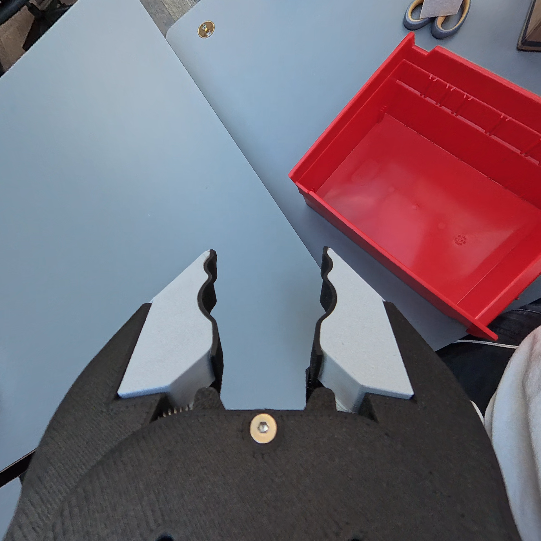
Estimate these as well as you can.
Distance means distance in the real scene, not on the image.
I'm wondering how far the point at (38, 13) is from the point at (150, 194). They're about 208.0 centimeters apart.
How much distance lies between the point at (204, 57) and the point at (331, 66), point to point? roughly 24.4 centimeters
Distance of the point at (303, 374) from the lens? It's roughly 25.8 centimeters from the lens.
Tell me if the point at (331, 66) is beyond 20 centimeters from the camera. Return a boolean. True
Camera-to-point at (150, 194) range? About 31.7 centimeters.
